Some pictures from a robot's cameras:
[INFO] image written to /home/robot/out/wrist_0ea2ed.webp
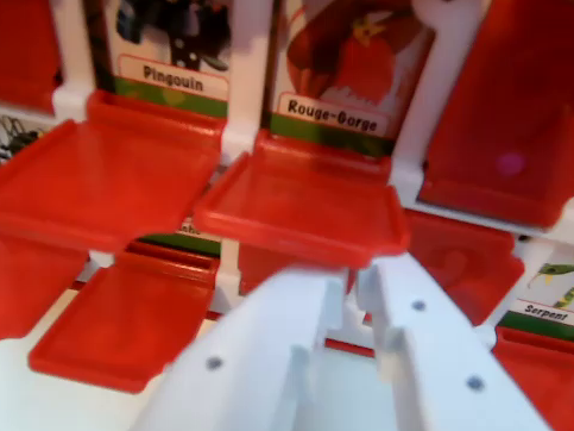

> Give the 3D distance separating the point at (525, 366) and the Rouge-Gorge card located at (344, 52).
Roughly 0.083 m.
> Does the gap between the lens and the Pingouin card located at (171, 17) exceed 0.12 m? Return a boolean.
False
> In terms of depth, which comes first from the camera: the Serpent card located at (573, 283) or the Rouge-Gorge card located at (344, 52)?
The Rouge-Gorge card.
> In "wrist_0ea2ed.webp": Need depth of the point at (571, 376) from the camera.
Roughly 0.094 m.
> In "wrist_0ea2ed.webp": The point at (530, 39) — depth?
Roughly 0.056 m.
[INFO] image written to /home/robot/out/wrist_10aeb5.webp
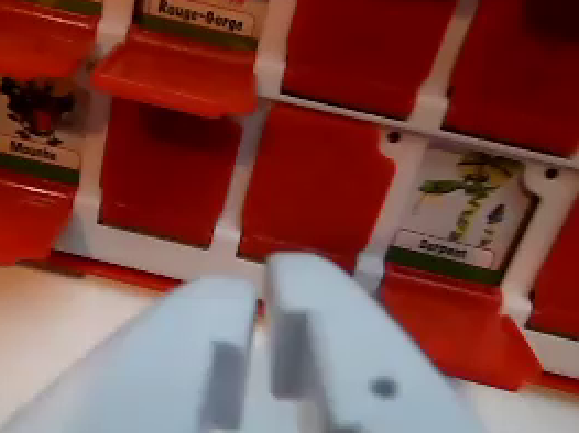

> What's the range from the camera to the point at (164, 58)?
Roughly 0.140 m.
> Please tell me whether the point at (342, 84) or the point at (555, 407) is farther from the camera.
The point at (555, 407).
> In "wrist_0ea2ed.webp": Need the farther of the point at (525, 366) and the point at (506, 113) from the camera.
The point at (525, 366).
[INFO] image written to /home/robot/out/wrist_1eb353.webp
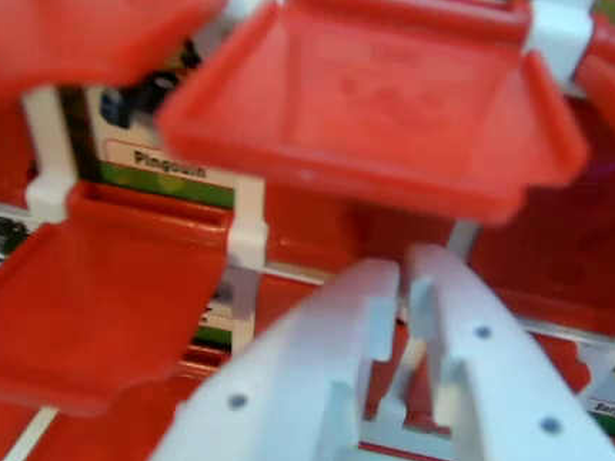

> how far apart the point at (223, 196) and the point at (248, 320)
Roughly 0.026 m.
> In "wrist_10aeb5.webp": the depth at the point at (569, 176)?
Roughly 0.159 m.
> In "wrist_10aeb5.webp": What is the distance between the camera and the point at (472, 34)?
Roughly 0.144 m.
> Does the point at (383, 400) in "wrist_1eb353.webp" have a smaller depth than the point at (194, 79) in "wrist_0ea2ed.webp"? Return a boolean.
False
